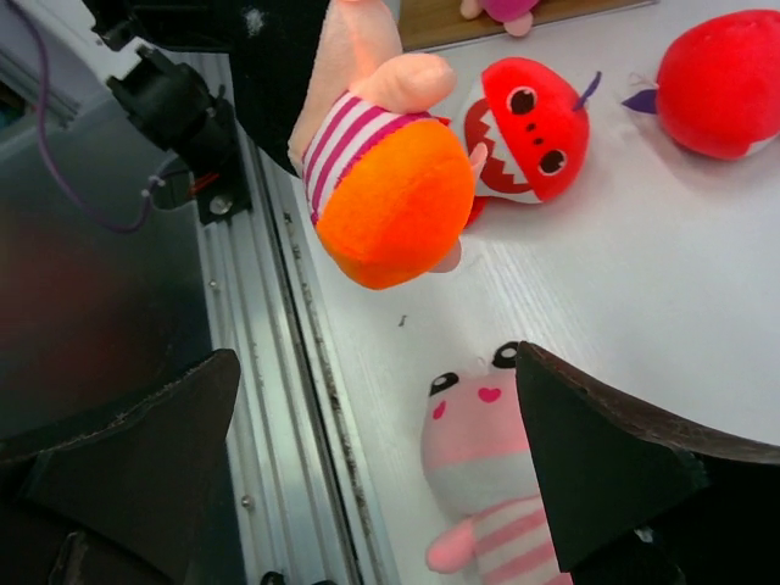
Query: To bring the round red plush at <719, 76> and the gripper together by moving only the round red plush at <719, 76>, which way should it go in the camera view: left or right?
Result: Left.
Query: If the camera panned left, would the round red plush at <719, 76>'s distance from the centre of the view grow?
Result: Yes.
